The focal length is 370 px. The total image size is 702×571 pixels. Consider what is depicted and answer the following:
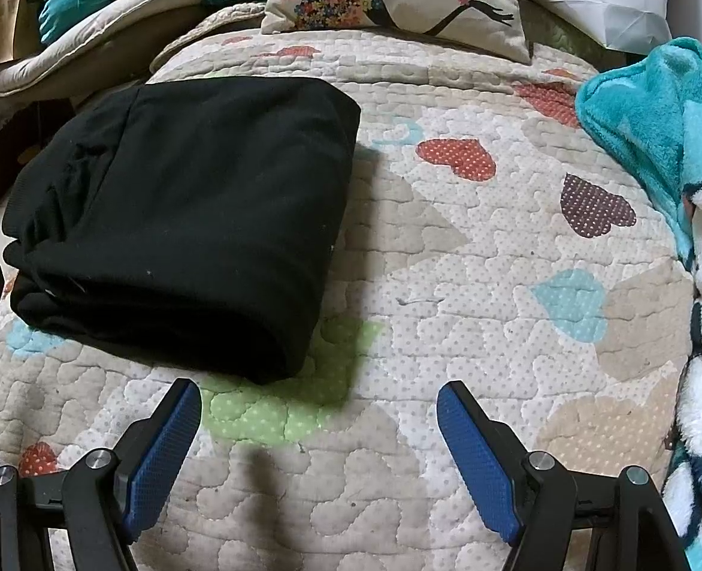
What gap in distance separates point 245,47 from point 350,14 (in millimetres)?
148

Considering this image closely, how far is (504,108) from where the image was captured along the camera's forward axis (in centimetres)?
31.8

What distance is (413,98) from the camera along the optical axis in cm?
32.1

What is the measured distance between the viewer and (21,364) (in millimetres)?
146

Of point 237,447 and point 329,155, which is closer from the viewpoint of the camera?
point 237,447

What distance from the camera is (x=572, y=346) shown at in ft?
0.57

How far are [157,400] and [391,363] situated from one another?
4.32 inches

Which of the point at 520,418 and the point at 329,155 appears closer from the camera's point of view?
the point at 520,418

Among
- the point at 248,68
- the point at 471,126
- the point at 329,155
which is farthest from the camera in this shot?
the point at 248,68

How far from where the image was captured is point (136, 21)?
417 mm

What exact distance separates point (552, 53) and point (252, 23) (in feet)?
1.56

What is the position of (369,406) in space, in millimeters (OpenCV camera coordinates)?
(8, 52, 153)

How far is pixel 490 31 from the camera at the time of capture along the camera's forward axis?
369 mm

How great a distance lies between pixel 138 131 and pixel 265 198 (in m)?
0.10

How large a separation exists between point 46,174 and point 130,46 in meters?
0.48

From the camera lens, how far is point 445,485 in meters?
0.13

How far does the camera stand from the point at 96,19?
1.282 ft

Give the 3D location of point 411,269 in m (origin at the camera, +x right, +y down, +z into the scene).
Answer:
(0.034, -0.009, 0.202)

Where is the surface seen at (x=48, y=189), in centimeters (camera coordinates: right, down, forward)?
(-17.3, -5.6, 15.4)

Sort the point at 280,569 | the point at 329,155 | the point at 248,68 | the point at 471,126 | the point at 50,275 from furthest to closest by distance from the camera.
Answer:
the point at 248,68 → the point at 471,126 → the point at 329,155 → the point at 50,275 → the point at 280,569

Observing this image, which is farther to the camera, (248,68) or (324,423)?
(248,68)

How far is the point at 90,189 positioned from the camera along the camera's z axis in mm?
166

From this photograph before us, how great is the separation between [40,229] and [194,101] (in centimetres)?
11.8
